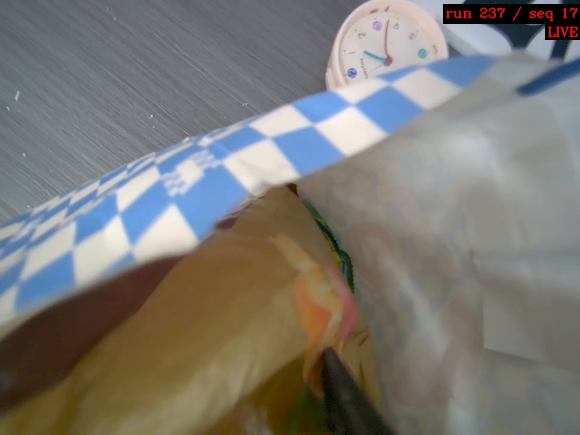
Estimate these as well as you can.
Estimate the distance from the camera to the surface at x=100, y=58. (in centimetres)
27.6 cm

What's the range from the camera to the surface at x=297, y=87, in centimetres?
29.9 cm

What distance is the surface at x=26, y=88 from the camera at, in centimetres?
26.5 cm

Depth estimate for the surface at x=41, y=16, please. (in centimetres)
27.1 cm

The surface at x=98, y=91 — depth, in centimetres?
27.4 cm

